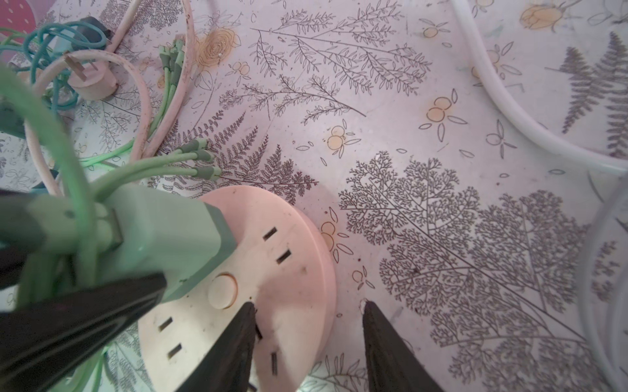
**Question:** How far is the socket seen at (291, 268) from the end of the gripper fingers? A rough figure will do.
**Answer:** The gap is 2 centimetres.

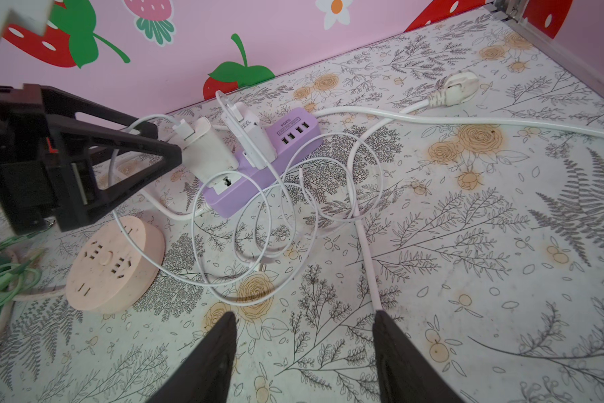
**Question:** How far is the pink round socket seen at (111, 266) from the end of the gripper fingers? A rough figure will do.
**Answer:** The gap is 27 centimetres.

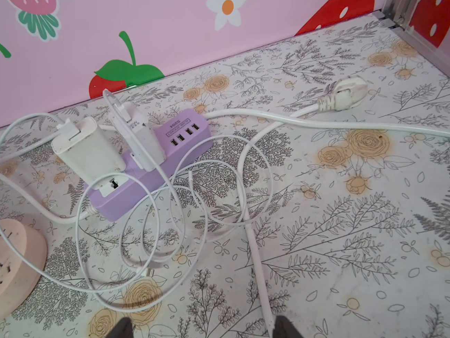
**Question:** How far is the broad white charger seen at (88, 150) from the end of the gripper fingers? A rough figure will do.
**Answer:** The gap is 20 centimetres.

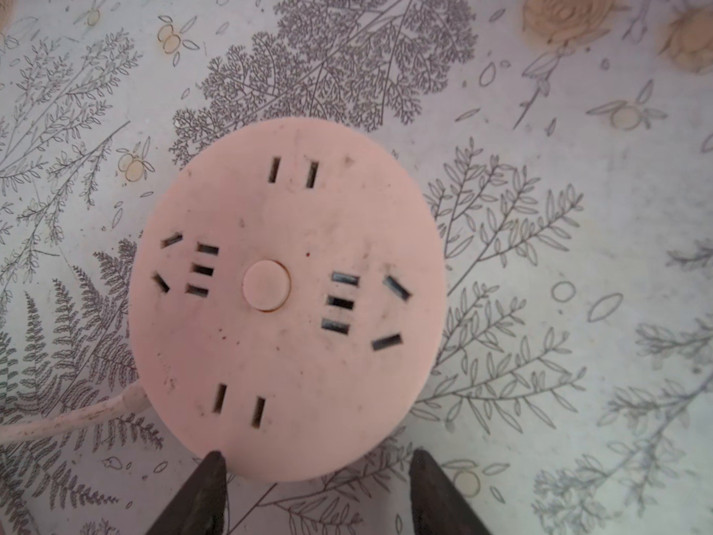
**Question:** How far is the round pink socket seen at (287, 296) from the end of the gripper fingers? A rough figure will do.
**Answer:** The gap is 4 centimetres.

